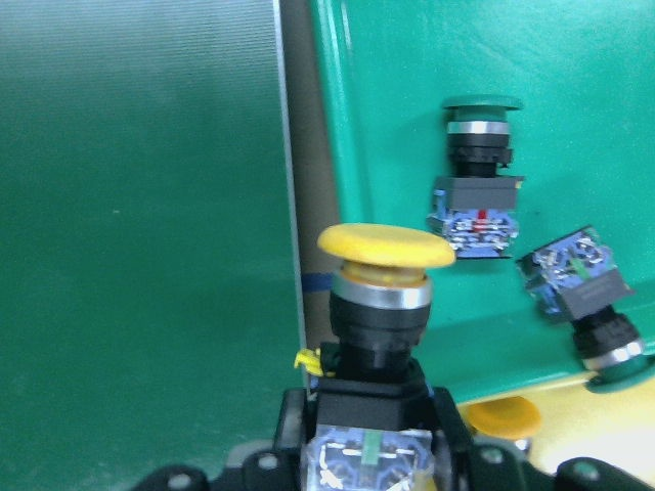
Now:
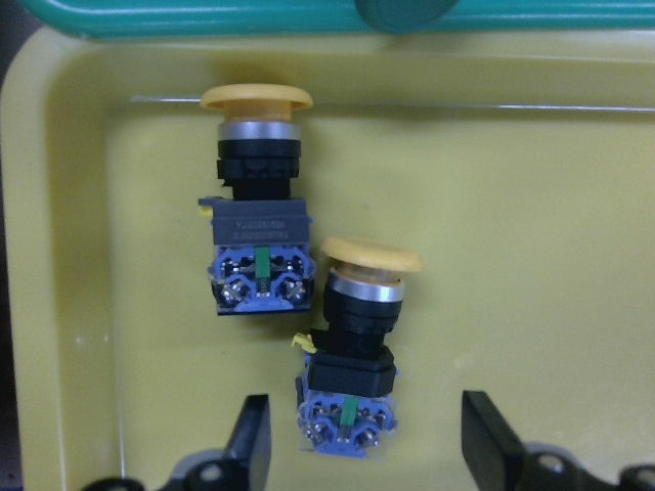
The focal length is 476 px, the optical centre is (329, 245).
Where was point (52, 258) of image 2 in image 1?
out of view
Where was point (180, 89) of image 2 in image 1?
hidden
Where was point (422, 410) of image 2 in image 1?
out of view
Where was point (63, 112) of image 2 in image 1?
hidden
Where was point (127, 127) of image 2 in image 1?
hidden
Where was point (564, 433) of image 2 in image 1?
out of view
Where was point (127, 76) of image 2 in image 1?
hidden
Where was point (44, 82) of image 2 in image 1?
hidden
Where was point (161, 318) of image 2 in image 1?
out of view
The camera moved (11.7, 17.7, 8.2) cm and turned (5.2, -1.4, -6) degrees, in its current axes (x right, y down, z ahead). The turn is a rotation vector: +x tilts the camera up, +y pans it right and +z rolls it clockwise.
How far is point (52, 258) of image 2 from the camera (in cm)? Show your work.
In image 1: out of view, so can't triangulate
Estimated depth ≈ 15.6 cm
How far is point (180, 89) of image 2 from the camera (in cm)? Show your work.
In image 1: hidden, so can't triangulate
Estimated depth ≈ 17.5 cm
